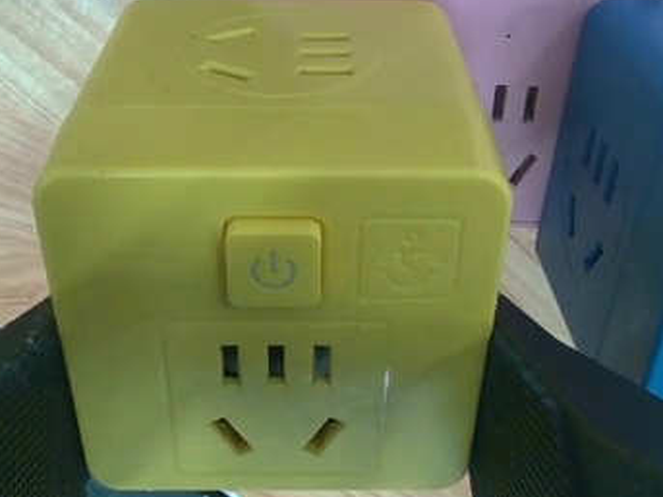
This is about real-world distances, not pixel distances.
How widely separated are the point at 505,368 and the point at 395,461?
1.07 inches

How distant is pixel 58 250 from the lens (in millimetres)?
103

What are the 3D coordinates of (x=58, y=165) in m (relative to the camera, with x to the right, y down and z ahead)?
(-0.033, -0.010, 0.099)

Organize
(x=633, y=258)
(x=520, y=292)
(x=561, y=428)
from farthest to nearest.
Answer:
(x=520, y=292)
(x=633, y=258)
(x=561, y=428)

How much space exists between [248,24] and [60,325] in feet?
0.184

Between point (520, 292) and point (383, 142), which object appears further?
point (520, 292)

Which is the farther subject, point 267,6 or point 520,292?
point 520,292

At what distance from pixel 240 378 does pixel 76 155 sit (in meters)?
0.037

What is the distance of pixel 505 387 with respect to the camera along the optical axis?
106mm

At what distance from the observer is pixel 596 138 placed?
145mm

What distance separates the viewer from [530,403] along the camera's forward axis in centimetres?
9.6

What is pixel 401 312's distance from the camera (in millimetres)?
109

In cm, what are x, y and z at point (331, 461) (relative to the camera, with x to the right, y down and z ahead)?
(0.0, 3.1, 12.4)

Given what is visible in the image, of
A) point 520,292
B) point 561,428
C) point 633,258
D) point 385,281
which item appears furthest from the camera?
point 520,292

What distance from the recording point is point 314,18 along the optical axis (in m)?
0.135

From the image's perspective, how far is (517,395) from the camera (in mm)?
101

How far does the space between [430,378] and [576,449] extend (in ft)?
0.122

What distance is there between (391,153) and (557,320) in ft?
0.423

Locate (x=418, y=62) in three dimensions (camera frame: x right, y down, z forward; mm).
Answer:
(13, -27, 121)

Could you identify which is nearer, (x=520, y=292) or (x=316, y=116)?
(x=316, y=116)

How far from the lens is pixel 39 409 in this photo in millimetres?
108

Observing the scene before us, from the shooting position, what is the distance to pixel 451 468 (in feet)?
0.411

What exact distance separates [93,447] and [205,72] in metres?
0.056
